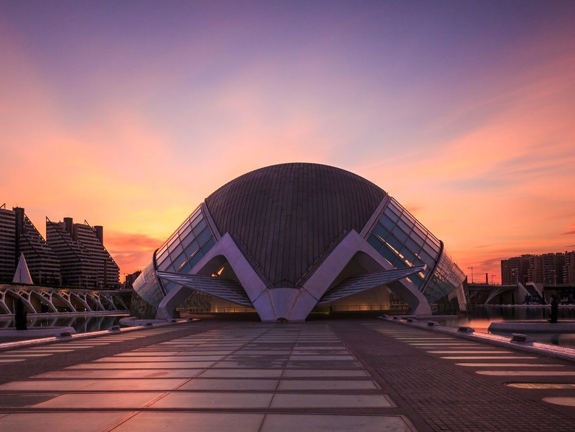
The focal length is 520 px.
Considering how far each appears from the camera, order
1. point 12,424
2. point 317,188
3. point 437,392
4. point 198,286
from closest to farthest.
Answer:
point 12,424 → point 437,392 → point 198,286 → point 317,188

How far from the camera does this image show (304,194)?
41.6 meters

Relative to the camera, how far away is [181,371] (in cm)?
1088

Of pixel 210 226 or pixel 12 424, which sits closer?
pixel 12 424

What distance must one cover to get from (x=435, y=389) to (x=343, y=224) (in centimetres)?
3125

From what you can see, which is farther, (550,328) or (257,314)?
(257,314)

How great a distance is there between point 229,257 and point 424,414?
32.2 meters

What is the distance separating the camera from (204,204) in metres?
46.8

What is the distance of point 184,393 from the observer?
27.7ft

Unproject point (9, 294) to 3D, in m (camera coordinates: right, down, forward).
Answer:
(-37.95, 10.71, 70.69)

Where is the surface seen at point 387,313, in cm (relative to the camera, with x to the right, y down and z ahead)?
(912, 884, 4689)

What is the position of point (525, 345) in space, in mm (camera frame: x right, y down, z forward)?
(6382, 3463, 13803)

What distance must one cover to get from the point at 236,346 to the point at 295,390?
8.20m

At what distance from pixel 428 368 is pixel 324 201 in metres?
30.6

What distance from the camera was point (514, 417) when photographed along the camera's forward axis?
21.7 feet

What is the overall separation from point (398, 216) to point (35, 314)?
162 feet

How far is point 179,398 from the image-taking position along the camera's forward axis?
26.4 ft

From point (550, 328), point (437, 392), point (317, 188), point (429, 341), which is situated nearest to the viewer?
point (437, 392)

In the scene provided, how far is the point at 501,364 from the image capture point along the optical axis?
11304mm

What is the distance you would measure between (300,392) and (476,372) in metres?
3.94

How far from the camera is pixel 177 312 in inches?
1637

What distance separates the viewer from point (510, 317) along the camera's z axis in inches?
1465

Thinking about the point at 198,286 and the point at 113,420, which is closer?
the point at 113,420
